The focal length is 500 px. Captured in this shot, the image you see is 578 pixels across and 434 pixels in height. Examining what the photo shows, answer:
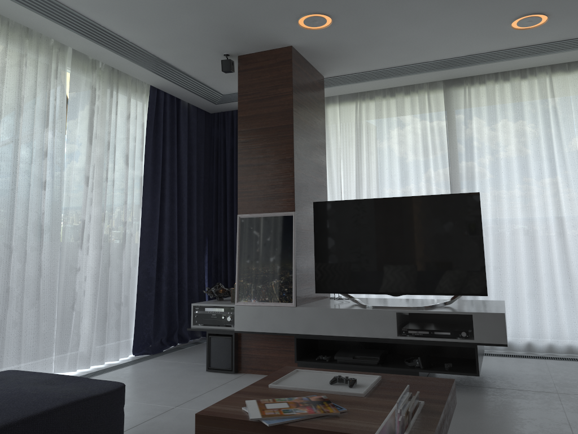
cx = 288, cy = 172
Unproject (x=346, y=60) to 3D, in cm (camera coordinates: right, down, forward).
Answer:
(51, -98, 436)

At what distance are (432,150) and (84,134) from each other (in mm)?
3227

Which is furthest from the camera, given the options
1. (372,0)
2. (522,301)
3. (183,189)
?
(183,189)

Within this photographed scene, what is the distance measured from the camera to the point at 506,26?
3761mm

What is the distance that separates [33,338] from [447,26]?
148 inches

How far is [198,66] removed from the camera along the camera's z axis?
14.6 feet

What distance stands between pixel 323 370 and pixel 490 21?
2.77m

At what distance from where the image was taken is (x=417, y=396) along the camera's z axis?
1783 millimetres

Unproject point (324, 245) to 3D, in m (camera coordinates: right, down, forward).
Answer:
(0.27, 0.56, 3.84)

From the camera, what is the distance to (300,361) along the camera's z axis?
358 cm

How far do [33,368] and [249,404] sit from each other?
2.46 m

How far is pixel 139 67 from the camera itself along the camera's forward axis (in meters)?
4.45

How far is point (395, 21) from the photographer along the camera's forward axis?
11.9ft

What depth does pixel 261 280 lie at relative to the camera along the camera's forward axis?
3808 mm

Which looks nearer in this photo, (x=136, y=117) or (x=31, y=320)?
(x=31, y=320)

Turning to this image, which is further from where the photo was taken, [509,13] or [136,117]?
[136,117]

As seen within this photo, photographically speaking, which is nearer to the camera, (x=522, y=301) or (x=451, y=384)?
(x=451, y=384)

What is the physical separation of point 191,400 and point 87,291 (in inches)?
58.8

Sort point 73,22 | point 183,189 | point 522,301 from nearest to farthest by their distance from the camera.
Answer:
point 73,22
point 522,301
point 183,189

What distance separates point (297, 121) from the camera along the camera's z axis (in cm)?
402

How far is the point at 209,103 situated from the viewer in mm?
5542

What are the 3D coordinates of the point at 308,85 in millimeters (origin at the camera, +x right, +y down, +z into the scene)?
(169, -753, 4327)

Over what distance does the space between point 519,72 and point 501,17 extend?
1301 mm
